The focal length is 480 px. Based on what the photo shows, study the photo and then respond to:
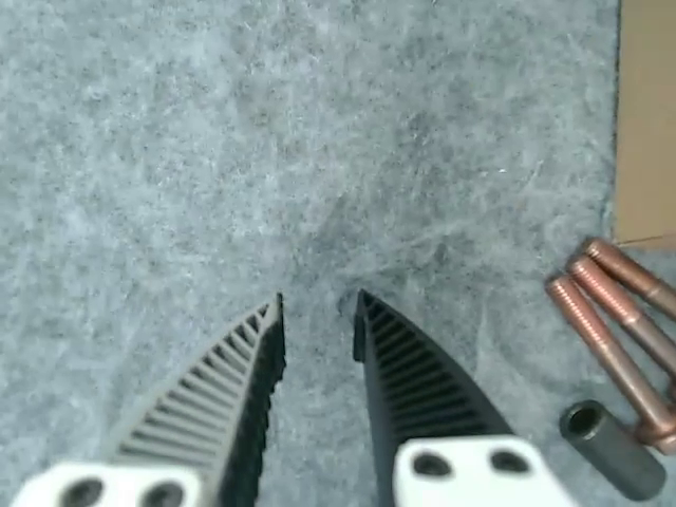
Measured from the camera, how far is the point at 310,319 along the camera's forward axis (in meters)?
0.170

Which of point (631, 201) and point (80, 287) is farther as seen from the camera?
point (631, 201)

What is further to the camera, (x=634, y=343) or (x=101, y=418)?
(x=634, y=343)

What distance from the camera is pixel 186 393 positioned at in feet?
0.305

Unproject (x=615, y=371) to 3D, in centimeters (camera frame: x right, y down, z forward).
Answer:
(10.2, 4.3, 17.5)

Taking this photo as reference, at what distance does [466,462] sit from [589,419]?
12.0 cm

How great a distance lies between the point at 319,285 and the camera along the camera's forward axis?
17.1 cm

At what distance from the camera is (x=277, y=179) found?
0.567 ft

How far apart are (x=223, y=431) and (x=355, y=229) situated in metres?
0.102

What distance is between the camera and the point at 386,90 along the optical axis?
0.181 m

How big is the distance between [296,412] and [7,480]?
9.5 cm

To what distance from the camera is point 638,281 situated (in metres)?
0.179

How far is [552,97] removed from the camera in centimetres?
18.8

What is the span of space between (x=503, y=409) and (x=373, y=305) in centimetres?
8.2

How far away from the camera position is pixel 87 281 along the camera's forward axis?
16.2cm

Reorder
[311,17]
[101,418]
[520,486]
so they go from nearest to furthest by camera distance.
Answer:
[520,486]
[101,418]
[311,17]

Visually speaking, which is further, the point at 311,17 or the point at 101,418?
the point at 311,17

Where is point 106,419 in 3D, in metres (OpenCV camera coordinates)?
(-0.076, 0.055, 0.158)

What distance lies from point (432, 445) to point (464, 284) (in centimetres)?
10.8

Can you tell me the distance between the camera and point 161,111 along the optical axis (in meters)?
0.170

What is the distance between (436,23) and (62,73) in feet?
0.454

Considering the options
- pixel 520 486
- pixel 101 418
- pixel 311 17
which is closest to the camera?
pixel 520 486

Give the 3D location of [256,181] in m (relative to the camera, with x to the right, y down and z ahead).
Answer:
(-0.029, -0.026, 0.172)
